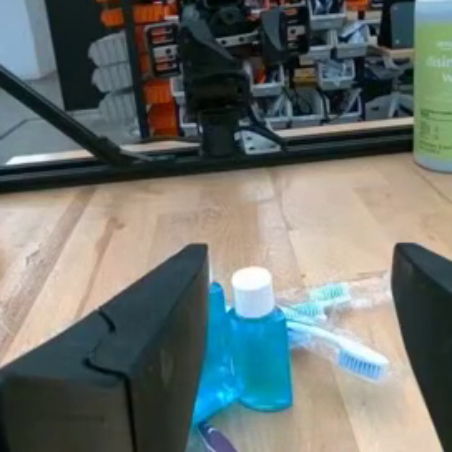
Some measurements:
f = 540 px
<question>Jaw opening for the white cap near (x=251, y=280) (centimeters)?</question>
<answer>about 2 centimeters</answer>
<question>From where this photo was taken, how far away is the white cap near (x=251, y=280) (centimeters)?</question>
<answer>about 30 centimeters</answer>
